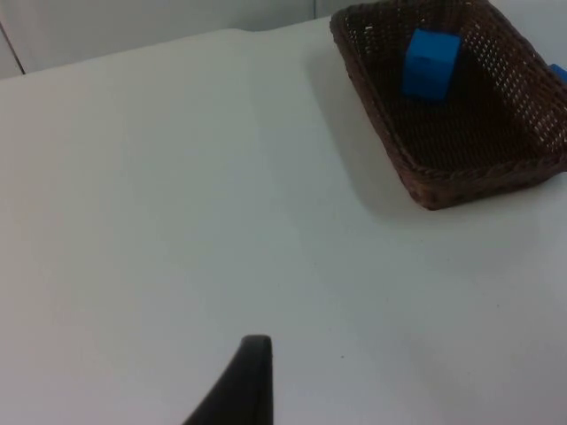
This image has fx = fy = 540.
- Compared to 0.1 m, is the block wider?
A. No
B. Yes
- A
- The basket and the block: which is further from the camera?
A. the basket
B. the block
- B
